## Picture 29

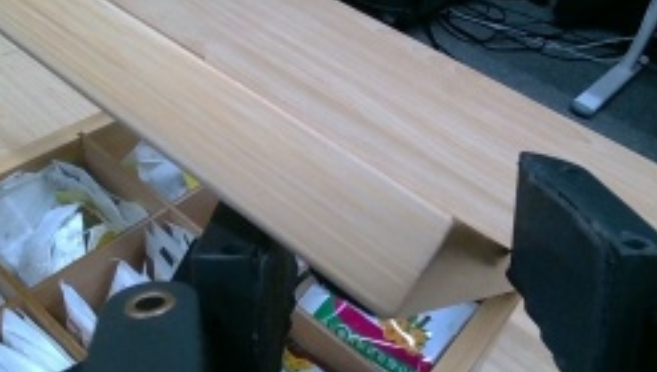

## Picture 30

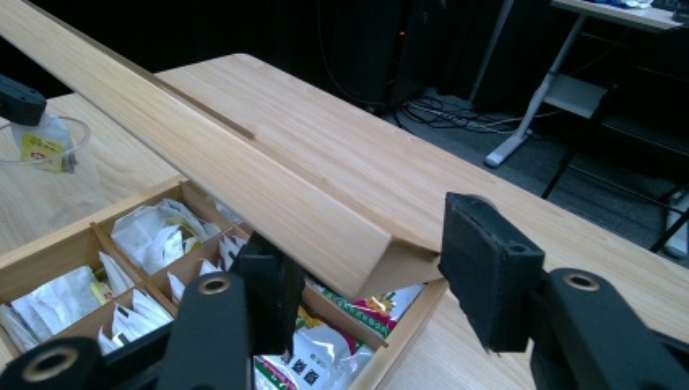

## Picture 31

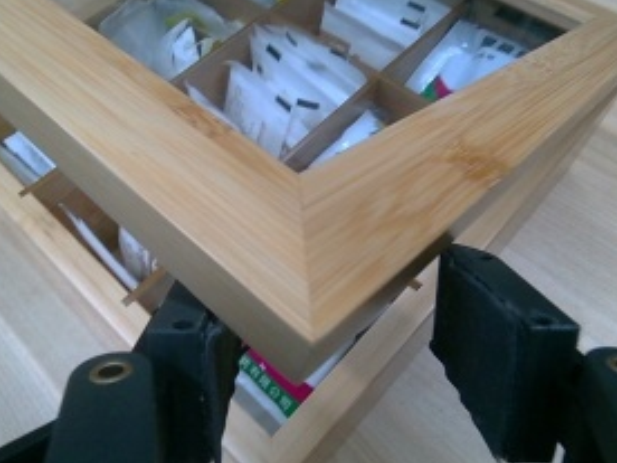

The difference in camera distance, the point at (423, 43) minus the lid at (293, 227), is 14.7 cm.
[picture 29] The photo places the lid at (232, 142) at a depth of 7.7 cm.
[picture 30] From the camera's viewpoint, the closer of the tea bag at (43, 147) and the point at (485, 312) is the point at (485, 312).
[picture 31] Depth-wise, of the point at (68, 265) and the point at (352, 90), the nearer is the point at (68, 265).
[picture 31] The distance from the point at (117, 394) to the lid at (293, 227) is 3.6 cm.
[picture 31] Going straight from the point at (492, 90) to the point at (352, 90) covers 9.0 cm.
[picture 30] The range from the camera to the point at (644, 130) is 134.0 cm.
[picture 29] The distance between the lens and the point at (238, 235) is 7.7 cm.
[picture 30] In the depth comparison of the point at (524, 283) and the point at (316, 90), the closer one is the point at (524, 283).
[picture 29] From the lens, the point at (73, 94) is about 43.7 cm away.
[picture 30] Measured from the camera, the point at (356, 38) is 169.9 cm away.
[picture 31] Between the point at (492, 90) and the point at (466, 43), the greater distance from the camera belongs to the point at (466, 43).
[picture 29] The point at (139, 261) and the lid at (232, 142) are 20.2 cm apart.
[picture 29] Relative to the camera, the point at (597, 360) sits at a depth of 7.3 cm.
